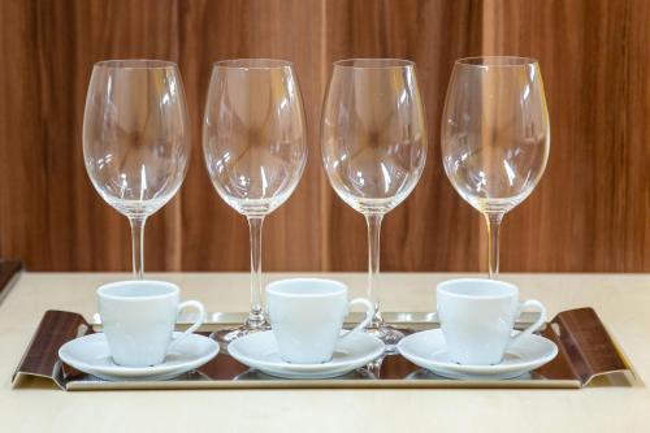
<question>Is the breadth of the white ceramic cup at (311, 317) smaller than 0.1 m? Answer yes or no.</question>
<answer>yes</answer>
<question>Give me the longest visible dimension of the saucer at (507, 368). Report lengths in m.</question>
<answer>0.12 m</answer>
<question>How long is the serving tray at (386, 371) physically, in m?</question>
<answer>0.46 m</answer>
